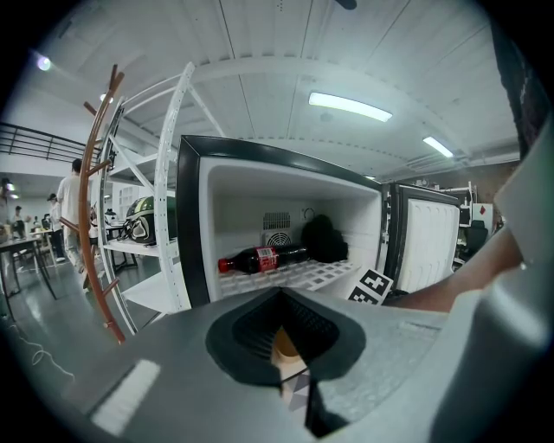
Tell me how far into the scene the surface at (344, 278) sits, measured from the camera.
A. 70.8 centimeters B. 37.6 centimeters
B. 37.6 centimeters
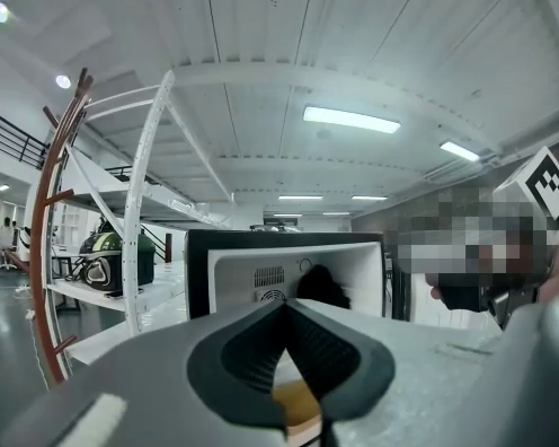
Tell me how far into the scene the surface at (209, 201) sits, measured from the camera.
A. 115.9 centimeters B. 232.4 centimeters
B. 232.4 centimeters
